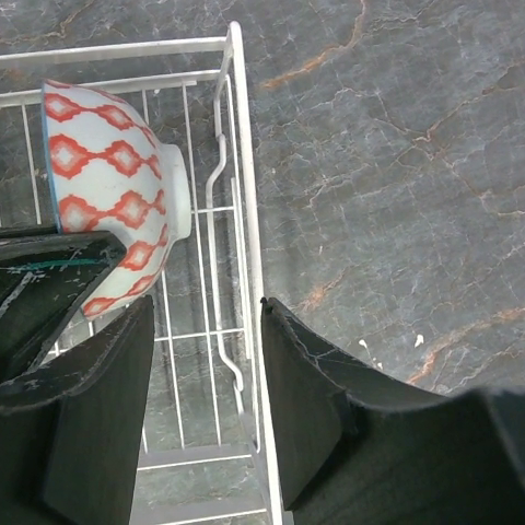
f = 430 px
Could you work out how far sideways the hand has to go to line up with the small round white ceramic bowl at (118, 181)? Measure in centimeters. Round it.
3 centimeters to the left
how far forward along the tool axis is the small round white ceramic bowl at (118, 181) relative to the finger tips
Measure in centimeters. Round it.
approx. 5 centimeters
